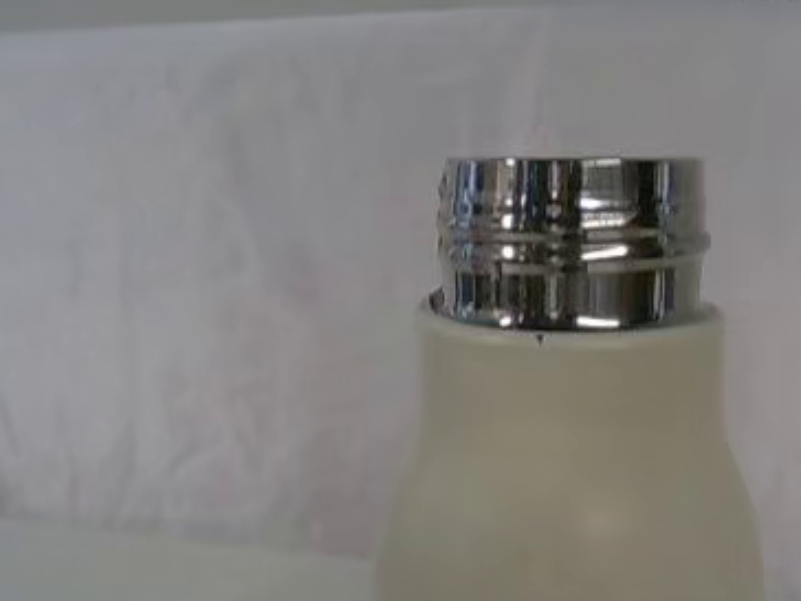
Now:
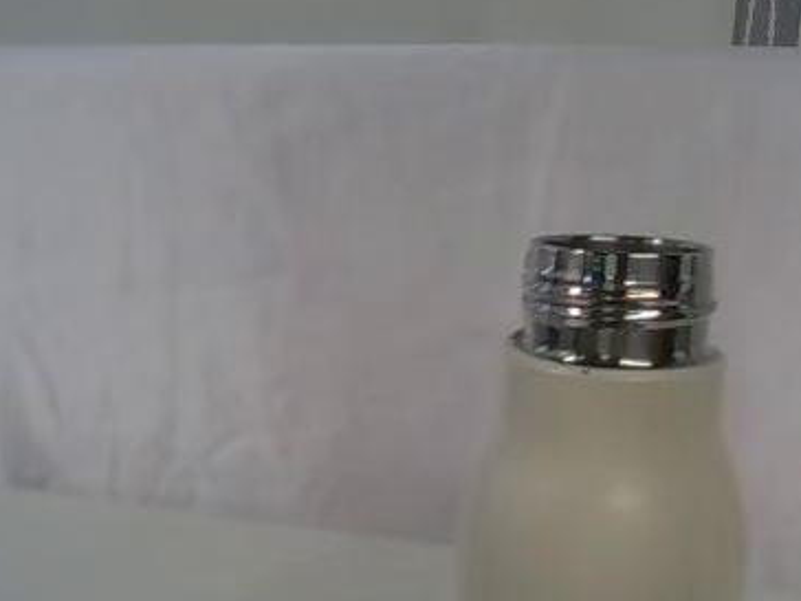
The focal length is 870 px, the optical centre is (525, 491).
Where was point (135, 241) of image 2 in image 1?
[84, 242]
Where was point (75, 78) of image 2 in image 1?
[13, 67]
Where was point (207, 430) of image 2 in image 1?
[170, 445]
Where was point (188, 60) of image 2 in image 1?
[132, 43]
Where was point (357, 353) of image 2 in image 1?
[326, 356]
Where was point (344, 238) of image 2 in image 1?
[307, 231]
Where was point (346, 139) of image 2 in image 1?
[305, 122]
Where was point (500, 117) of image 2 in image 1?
[471, 91]
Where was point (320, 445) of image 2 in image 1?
[290, 458]
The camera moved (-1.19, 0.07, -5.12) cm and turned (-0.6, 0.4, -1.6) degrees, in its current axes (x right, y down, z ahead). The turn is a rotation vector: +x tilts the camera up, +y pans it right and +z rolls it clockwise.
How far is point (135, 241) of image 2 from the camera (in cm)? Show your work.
Same point in image 1: (84, 242)
Lens distortion: small
With the camera's turn undone = (84, 242) rotated by (0.6, -0.4, 1.6) degrees = (82, 219)
Disparity in x = 82 - 135 = -53 px
Pixels from centre = 82 - 525 = -443 px
Depth = (focal length · move right - pixels from centre · move ahead) / disparity = (870 · (-1.19) - (-443) · (-5.12)) / (-53) = (-1035.3 - 2268.16) / (-53) = -3303.46 / (-53) = 62.3 cm
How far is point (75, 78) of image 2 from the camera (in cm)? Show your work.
Same point in image 1: (13, 67)
Lens distortion: small
With the camera's turn undone = (13, 67) rotated by (0.6, -0.4, 1.6) degrees = (14, 40)
Disparity in x = 14 - 75 = -61 px
Pixels from centre = 14 - 525 = -511 px
Depth = (focal length · move right - pixels from centre · move ahead) / disparity = (870 · (-1.19) - (-511) · (-5.12)) / (-61) = (-1035.3 - 2616.32) / (-61) = -3651.62 / (-61) = 59.9 cm
